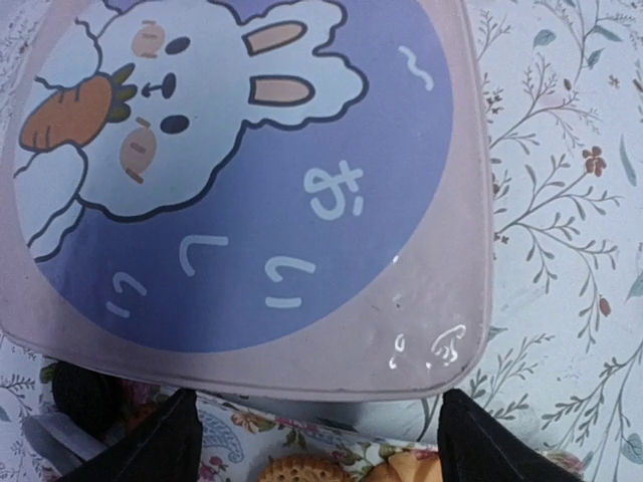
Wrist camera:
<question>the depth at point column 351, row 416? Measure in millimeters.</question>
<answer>138 millimeters</answer>
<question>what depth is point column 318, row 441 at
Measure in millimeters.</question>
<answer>135 millimeters</answer>
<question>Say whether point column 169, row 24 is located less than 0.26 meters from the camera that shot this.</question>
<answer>yes</answer>
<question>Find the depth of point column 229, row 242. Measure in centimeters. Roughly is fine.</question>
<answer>9 centimeters</answer>
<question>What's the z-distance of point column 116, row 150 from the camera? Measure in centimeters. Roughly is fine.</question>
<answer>10 centimeters</answer>
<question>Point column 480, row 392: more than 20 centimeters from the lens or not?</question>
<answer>no</answer>
